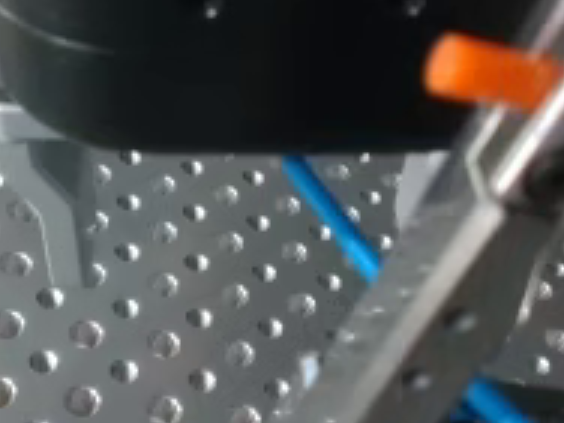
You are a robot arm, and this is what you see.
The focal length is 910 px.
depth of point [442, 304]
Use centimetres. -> 6.2
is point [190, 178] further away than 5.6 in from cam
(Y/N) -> Y
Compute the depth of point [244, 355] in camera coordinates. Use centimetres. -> 24.1
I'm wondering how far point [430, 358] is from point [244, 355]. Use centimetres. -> 17.8
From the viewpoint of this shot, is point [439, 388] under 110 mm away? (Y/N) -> Y
